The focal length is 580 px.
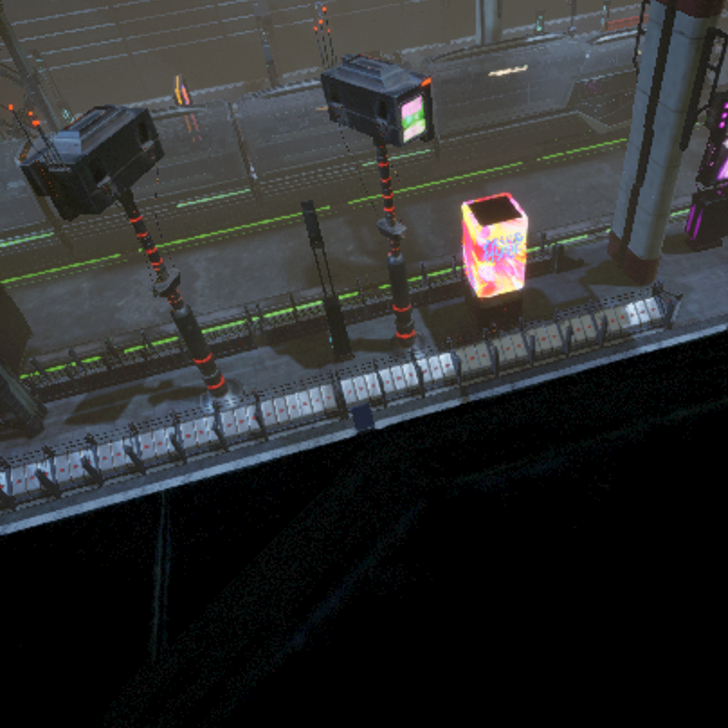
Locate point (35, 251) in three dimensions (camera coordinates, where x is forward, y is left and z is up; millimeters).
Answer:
(25068, 13974, 4994)

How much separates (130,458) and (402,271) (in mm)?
9328

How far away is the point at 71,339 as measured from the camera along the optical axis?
78.6ft

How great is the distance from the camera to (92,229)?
24783 mm

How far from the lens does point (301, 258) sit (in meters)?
25.4

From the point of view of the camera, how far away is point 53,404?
66.4 feet

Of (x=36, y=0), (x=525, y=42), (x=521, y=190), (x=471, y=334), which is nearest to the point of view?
(x=471, y=334)

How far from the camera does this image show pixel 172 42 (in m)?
34.9

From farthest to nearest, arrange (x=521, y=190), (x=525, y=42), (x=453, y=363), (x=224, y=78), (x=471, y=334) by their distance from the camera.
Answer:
(x=224, y=78)
(x=521, y=190)
(x=525, y=42)
(x=471, y=334)
(x=453, y=363)

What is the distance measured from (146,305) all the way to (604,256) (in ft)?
61.3

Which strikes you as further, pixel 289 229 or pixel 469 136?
pixel 289 229

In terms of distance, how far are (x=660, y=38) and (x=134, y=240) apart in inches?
861

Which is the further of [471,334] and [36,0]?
[36,0]

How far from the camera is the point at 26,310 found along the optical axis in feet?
84.1

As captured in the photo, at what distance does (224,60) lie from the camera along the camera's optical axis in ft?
120

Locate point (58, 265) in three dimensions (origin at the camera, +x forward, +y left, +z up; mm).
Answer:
(26944, 13928, 4703)

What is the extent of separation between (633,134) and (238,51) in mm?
28843

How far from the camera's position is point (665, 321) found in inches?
714

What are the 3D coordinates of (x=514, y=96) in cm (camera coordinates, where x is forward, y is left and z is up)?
(2656, -747, 1331)

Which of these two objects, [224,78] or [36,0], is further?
[224,78]

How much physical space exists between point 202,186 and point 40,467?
12.6m

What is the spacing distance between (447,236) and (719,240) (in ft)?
35.0

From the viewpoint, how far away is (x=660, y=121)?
1563cm
